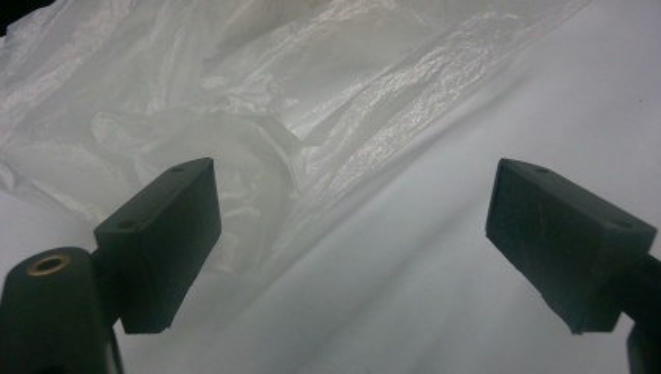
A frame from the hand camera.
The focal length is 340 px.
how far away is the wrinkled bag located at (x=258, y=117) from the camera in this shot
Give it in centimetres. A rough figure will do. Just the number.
19
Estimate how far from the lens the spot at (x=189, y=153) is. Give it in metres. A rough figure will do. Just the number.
0.18
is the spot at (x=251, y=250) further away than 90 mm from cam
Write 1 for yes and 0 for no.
1
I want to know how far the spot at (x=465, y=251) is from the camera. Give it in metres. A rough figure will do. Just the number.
0.14
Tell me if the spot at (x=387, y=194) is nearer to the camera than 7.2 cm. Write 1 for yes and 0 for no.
0
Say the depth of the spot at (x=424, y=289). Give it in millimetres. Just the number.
127
